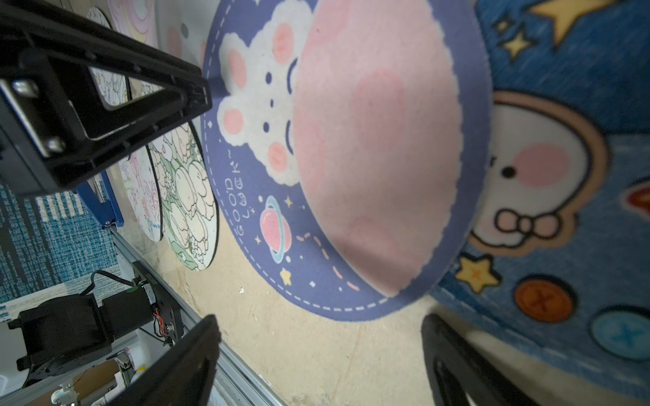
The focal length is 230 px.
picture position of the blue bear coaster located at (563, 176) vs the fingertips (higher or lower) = higher
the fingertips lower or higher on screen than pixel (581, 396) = higher
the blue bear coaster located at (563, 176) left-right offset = right: 66 millimeters
